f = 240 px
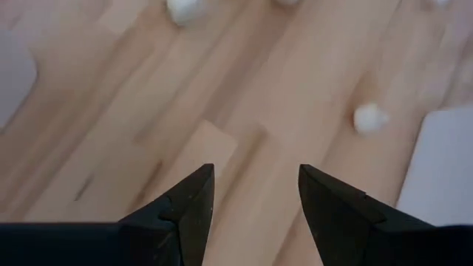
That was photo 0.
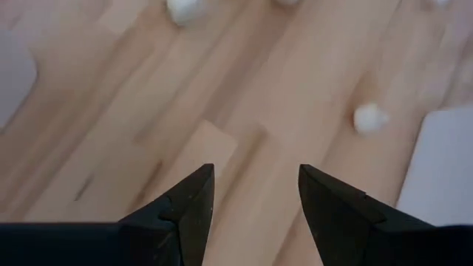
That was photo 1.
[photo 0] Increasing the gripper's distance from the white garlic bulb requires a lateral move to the left.
